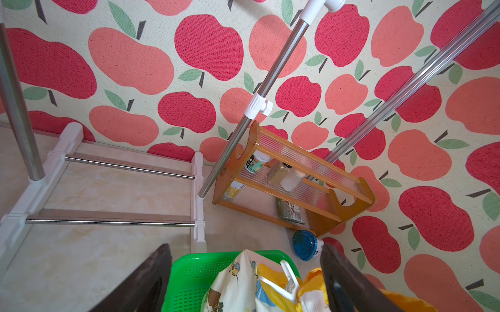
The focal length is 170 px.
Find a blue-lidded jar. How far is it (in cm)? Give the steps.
Pixel: (306, 244)
Edges: (298, 256), (313, 234)
Apparent size = sqrt((313 - 298)^2 + (256 - 234)^2) = 27 px
Actual size ≈ 9.9 cm
Distance from the camera = focal length * actual size / apparent size = 170 * 9.9 / 27 = 62.3 cm
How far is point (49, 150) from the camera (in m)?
0.470
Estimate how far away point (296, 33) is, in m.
0.275
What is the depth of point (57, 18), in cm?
36.0
